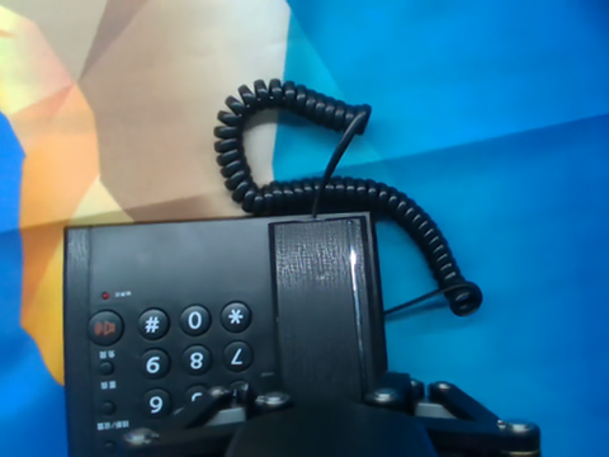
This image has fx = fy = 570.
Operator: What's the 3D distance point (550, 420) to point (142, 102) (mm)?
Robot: 276
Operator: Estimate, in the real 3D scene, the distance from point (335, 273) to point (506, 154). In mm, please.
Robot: 107
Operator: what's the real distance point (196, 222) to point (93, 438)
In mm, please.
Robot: 111
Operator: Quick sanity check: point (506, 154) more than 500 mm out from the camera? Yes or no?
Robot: No.
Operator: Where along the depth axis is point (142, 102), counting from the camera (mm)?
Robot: 278
